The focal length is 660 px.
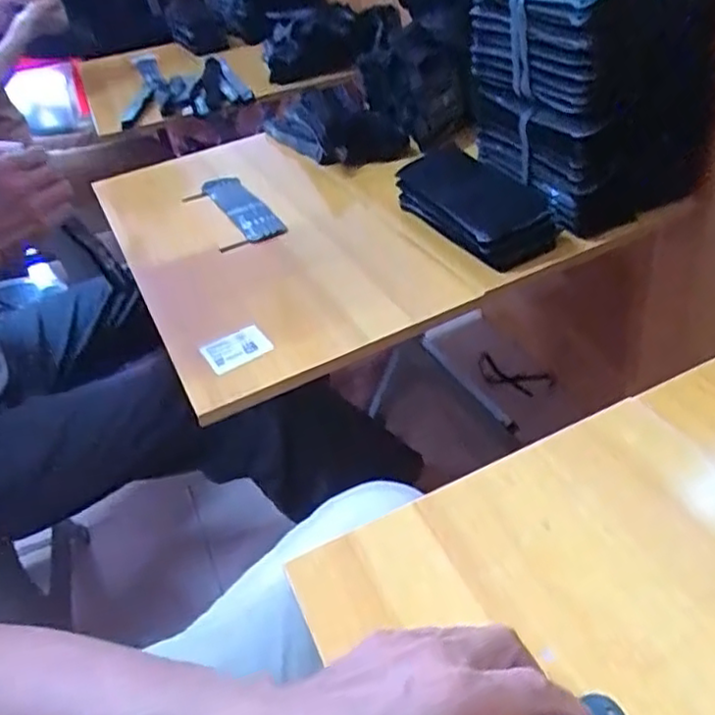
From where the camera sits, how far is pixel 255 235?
2.786 feet

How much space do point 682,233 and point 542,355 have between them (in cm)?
52.8

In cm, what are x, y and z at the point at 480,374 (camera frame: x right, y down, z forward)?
(24.7, 3.3, 132.6)

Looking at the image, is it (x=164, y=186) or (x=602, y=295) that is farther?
(x=602, y=295)

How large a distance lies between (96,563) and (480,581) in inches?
36.50

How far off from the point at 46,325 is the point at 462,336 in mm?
734

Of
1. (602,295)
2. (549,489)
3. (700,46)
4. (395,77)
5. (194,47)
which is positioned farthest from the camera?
(194,47)

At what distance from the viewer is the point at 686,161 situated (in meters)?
0.716

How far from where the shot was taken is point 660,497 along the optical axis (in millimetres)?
452

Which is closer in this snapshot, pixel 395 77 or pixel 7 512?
pixel 7 512

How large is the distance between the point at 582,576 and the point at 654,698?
7.4cm

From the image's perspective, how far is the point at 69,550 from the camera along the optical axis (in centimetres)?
113.9

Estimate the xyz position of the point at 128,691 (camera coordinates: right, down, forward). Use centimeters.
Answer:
(-10.7, 15.6, 32.1)

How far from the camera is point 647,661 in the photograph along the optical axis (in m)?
0.374

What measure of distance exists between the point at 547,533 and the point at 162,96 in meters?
1.173

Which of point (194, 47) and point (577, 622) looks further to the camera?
point (194, 47)

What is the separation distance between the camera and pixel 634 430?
494 mm

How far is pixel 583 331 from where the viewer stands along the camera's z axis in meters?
1.274

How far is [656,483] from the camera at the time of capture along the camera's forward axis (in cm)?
46.1

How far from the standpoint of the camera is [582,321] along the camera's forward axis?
126.5cm

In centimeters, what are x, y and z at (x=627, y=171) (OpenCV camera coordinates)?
(29.7, -20.5, 71.2)

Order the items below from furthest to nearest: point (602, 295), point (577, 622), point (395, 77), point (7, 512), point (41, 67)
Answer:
point (41, 67)
point (602, 295)
point (395, 77)
point (7, 512)
point (577, 622)

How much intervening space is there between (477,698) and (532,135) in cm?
59.8
